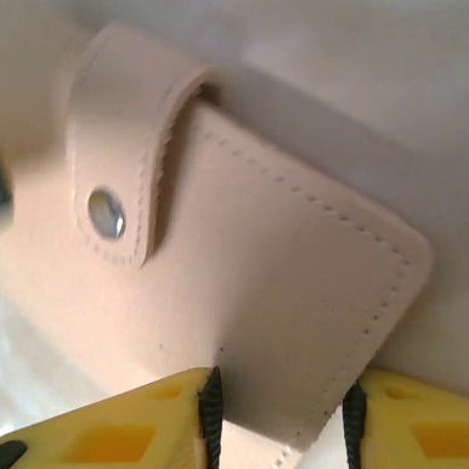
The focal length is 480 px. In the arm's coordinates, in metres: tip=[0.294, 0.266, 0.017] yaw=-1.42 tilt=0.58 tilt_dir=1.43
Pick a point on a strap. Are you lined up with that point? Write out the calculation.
Strap: at (129, 157)
Where the gripper would land: (284, 391)
Offset right in the image ≈ -0.024 m
Offset up in the image ≈ 0.046 m
Image right, in the arm's axes = (cos(yaw), sin(yaw)) = (cos(-1.42), sin(-1.42)) = (0.150, -0.989)
Image up, in the arm's axes = (-sin(yaw), cos(yaw)) = (0.989, 0.150)
Move = offset right * image right + offset up * image up = -0.024 * (0.150, -0.989) + 0.046 * (0.989, 0.150) = (0.042, 0.031) m
Goal = tip + move = (0.294, 0.266) + (0.042, 0.031) = (0.336, 0.297) m
Length of the move = sqrt(0.042^2 + 0.031^2) = 0.052 m
Lined up (within 0.02 m)? 0.052 >= 0.02, so no
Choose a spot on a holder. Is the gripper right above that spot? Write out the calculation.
Holder: at (269, 267)
Where the gripper would land: (284, 391)
Offset right in the image ≈ -0.001 m
Offset up in the image ≈ 0.027 m
Image right, in the arm's axes = (cos(yaw), sin(yaw)) = (cos(-1.42), sin(-1.42)) = (0.150, -0.989)
Image up, in the arm's axes = (-sin(yaw), cos(yaw)) = (0.989, 0.150)
Move = offset right * image right + offset up * image up = -0.001 * (0.150, -0.989) + 0.027 * (0.989, 0.150) = (0.027, 0.005) m
Goal = tip + move = (0.294, 0.266) + (0.027, 0.005) = (0.321, 0.271) m
Length of the move = sqrt(0.027^2 + 0.005^2) = 0.027 m
Lined up (within 0.02 m)? 0.027 >= 0.02, so no
